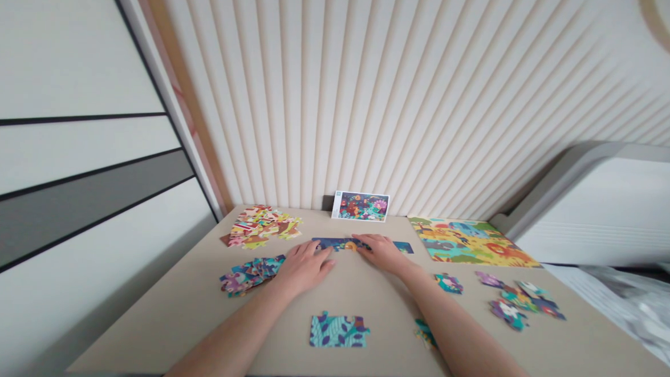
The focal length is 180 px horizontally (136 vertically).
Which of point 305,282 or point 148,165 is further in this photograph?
point 148,165

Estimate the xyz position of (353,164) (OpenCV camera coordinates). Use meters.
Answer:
(0.127, -0.224, 1.221)

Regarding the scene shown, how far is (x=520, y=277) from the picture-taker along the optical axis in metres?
0.416

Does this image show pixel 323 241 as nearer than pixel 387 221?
Yes

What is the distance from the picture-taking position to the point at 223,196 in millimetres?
586

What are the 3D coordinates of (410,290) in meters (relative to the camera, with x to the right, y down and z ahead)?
(0.145, 0.258, 0.329)

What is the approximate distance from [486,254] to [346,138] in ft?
3.214

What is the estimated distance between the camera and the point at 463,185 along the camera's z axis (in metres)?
0.538

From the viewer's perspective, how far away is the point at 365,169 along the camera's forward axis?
1219mm

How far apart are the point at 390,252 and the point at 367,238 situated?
67mm

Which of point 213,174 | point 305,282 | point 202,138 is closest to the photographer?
point 305,282

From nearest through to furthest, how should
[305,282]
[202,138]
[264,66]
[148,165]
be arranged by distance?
[305,282]
[148,165]
[202,138]
[264,66]

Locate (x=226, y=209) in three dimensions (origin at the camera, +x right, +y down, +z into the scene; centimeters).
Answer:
(-37.3, 9.8, 61.8)

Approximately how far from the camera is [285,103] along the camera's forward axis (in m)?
0.999

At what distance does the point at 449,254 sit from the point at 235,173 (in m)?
1.345

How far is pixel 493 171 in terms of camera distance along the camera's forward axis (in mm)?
509

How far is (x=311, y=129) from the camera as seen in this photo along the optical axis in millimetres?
1097

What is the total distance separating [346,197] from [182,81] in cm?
51.5

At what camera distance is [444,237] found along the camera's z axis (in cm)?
53.0

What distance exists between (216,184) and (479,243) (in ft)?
2.749

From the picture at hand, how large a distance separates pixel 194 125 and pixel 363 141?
880mm

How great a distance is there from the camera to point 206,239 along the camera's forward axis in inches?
17.64

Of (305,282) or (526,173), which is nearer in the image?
(305,282)
